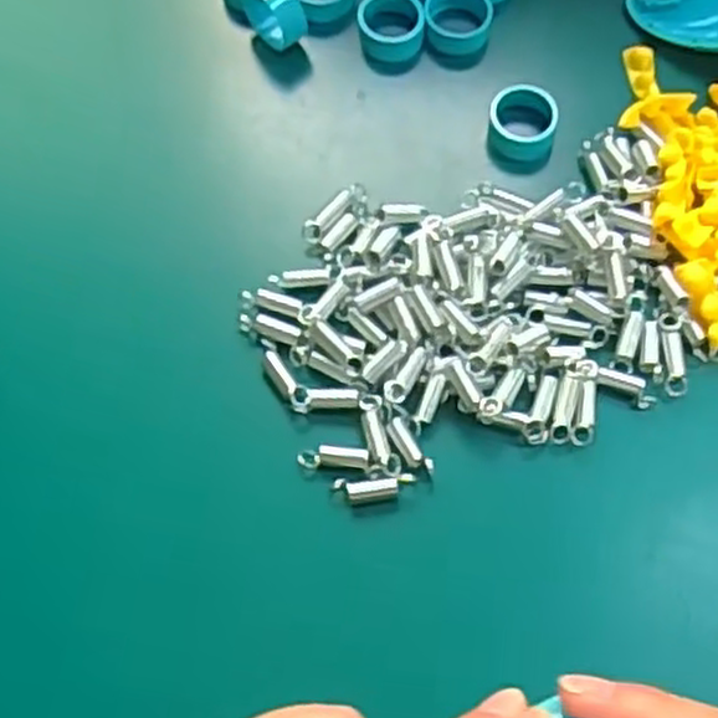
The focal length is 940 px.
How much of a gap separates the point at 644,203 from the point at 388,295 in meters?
0.100

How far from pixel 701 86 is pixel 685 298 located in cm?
10.0

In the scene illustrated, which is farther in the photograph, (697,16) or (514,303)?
(697,16)

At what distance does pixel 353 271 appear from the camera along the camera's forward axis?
0.323 metres

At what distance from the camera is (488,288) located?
1.031ft

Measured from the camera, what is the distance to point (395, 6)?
365 millimetres

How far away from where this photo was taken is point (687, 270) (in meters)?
0.310

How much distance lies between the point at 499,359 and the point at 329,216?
0.081m

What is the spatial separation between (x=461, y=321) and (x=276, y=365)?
0.063 meters

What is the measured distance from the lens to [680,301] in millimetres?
310

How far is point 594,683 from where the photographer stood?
22.4 centimetres

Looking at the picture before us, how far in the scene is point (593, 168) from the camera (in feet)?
1.111

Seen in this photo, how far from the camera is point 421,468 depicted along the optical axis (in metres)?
0.299

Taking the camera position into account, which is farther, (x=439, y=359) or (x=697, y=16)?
(x=697, y=16)

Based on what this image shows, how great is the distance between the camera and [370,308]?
312mm

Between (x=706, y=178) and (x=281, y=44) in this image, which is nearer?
(x=706, y=178)

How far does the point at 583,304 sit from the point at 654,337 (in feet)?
0.088

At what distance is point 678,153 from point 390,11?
12.4cm

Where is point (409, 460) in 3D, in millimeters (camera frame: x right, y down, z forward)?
(16, 32, 299)

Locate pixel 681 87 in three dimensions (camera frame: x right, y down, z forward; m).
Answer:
(0.124, -0.105, 0.357)

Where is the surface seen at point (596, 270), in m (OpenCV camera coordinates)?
(0.081, -0.030, 0.314)
